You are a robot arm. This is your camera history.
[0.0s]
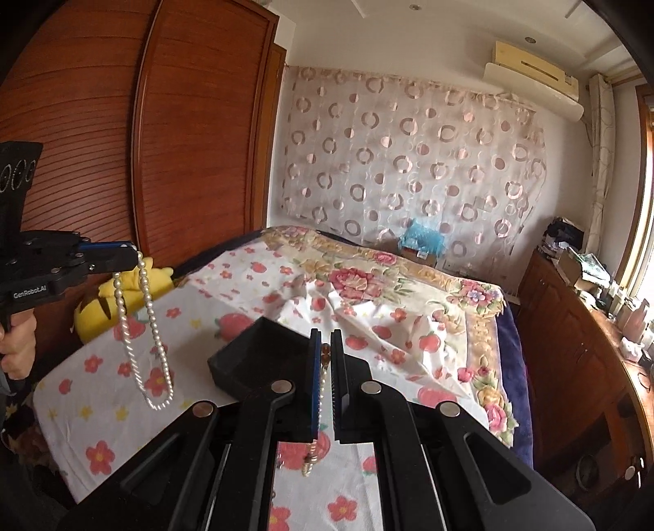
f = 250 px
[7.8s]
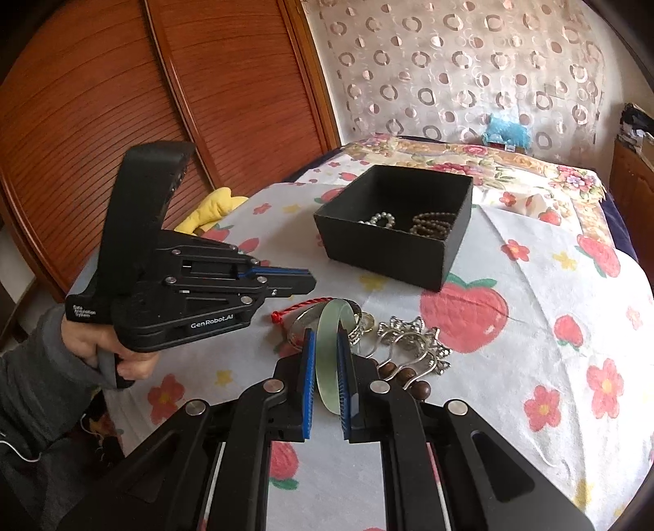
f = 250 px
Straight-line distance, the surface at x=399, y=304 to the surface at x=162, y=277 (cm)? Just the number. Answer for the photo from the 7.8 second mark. 18.0
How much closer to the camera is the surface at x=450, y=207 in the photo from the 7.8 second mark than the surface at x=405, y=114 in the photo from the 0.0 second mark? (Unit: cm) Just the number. 134.0
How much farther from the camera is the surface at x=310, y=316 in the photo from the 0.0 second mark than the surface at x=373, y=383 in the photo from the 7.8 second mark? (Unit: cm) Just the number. 82.9
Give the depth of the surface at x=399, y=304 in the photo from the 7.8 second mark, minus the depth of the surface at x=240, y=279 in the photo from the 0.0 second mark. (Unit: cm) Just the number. -77.5
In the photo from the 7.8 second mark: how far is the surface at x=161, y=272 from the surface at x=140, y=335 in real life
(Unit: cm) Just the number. 5.0
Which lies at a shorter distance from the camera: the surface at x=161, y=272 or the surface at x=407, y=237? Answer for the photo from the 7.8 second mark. surface at x=161, y=272
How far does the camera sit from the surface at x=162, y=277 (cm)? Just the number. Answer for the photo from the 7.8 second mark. 12.9
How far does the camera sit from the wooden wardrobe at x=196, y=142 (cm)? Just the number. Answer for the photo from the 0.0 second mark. 88.0
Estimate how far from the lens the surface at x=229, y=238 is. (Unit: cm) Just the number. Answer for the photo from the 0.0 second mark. 132.8
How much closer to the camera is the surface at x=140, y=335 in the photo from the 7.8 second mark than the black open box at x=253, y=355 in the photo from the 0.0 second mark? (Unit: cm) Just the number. 28.8
